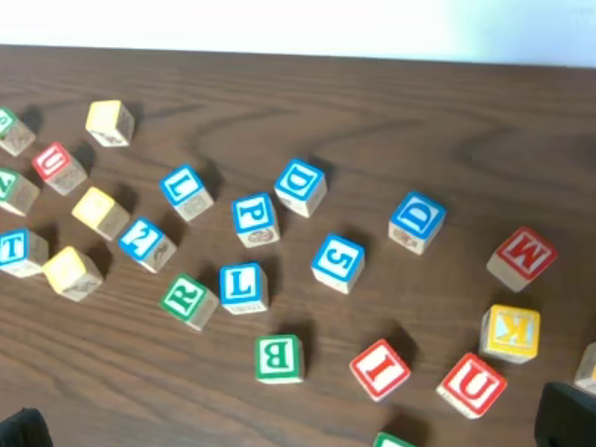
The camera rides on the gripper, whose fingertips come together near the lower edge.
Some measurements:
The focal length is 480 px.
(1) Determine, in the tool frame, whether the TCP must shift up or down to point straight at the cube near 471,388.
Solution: down
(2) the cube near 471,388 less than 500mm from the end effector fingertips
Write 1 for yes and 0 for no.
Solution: 1
